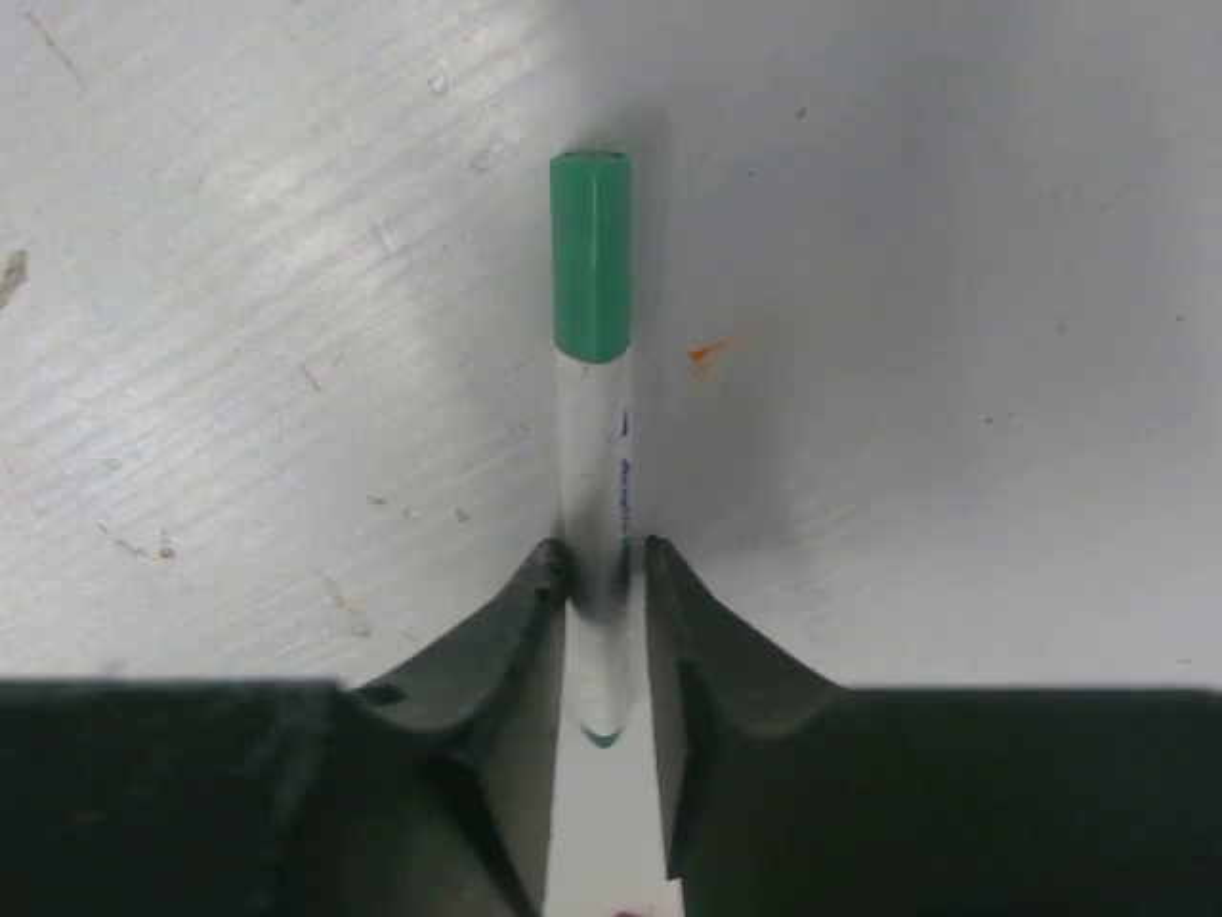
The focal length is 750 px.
So how long's the dark green cap at column 592, row 182?
Answer: roughly 3.2 centimetres
What's the actual width across the dark green cap at column 592, row 182?
Answer: roughly 1.2 centimetres
